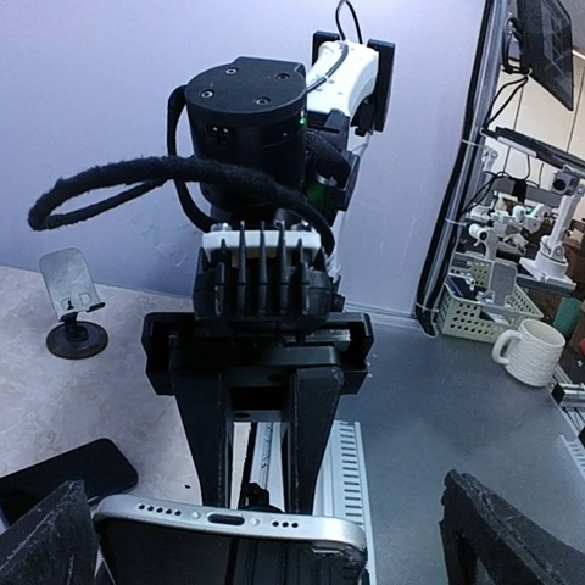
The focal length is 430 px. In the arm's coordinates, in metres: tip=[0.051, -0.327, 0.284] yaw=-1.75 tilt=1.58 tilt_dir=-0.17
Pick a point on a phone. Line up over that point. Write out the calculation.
Phone: pixel (230, 524)
Going straight down, the gripper lands at: (266, 511)
Gap right in the picture ≈ -0.008 m
Gap up in the picture ≈ -0.002 m
Picture right, in the arm's axes = (cos(yaw), sin(yaw)) = (cos(-1.75), sin(-1.75)) = (-0.178, -0.984)
Picture up, in the arm's axes = (-sin(yaw), cos(yaw)) = (0.984, -0.178)
Move = gap right × picture right + gap up × picture up = -0.008 × (-0.178, -0.984) + (-0.002) × (0.984, -0.178) = (-0.001, 0.008) m
New position = tip + move = (0.051, -0.327) + (-0.001, 0.008) = (0.050, -0.319) m
Distance to move = √((-0.001)² + 0.008²) = 0.008 m
Lined up before the move (within 0.02 m)? 0.008 < 0.02, so yes
